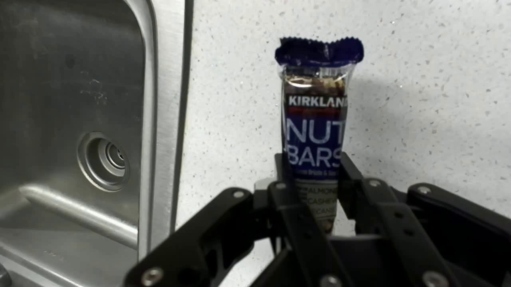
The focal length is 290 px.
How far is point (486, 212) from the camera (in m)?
0.105
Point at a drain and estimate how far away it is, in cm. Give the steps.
Location: (103, 162)
Opposite edges: (79, 144), (127, 180)
Span in the image = sqrt((127 - 79)^2 + (180 - 144)^2) = 60 px
True span: about 10.8 cm
Depth = focal length * true span / span in the image = 290 * 10.8 / 60 = 52.2 cm
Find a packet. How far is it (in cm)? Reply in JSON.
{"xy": [316, 63], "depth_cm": 14.7}
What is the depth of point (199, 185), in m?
0.289
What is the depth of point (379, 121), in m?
0.222
